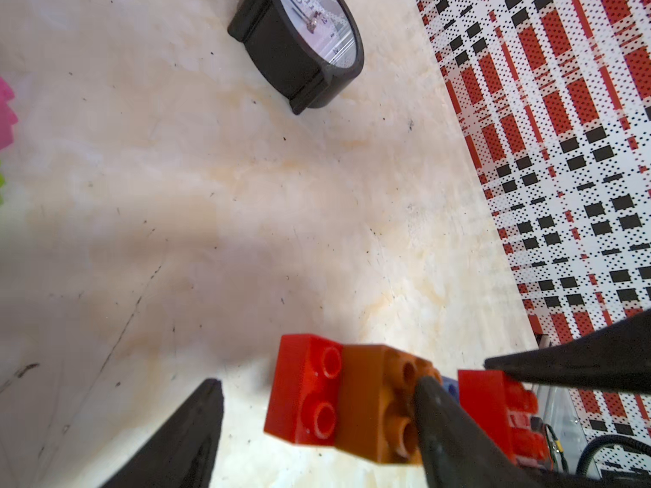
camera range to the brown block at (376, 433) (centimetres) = 8.8
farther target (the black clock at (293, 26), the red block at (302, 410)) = black clock
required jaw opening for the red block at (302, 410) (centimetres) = 2.3
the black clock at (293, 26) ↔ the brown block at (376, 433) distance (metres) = 0.226
